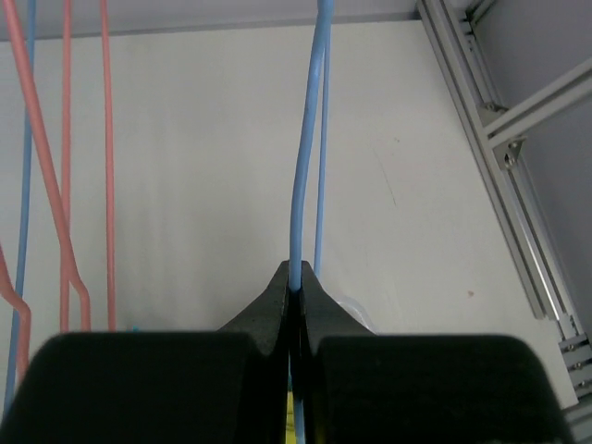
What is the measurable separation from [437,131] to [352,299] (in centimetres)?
32.9

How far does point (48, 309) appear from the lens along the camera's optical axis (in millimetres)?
448

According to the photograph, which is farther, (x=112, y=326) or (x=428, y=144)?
(x=428, y=144)

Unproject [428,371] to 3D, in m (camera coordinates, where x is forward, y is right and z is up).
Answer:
(0.032, 0.012, -0.013)

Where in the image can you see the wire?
[305, 166]

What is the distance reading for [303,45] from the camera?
60.9 centimetres

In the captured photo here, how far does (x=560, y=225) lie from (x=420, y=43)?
418mm

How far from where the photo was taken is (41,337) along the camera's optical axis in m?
0.440

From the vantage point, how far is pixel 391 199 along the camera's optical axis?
1.894 feet

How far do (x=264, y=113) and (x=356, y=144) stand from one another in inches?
6.15

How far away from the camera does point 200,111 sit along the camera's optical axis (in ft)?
1.790

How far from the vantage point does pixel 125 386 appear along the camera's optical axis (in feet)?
0.104

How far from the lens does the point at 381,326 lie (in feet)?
1.733

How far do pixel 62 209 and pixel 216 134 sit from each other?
0.764 ft

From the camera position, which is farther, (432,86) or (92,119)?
(432,86)

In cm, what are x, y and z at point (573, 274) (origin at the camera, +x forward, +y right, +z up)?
(63.8, 48.8, -8.8)

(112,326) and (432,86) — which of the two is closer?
(112,326)

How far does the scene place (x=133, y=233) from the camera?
1.602ft
